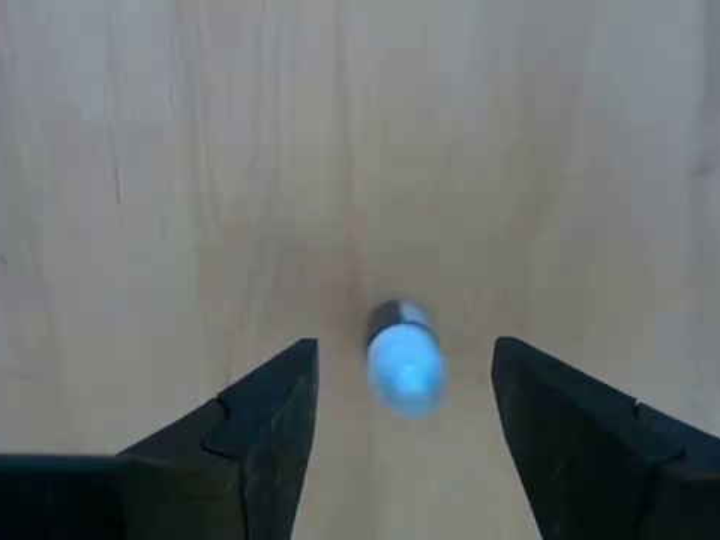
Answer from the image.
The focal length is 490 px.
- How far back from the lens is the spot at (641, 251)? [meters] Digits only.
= 0.133
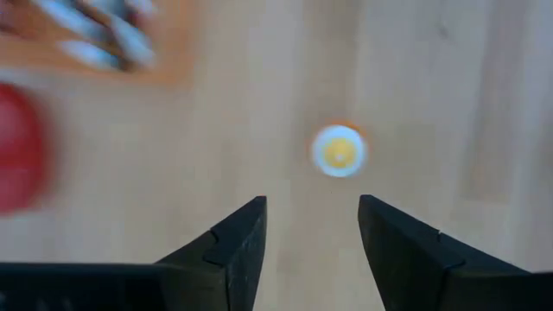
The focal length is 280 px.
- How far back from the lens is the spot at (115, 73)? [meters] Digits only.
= 0.255
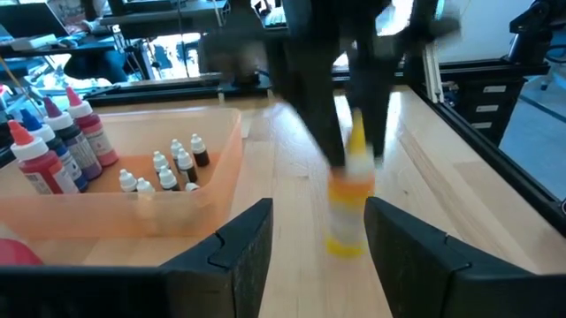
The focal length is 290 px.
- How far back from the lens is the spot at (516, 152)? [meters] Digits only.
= 1.828
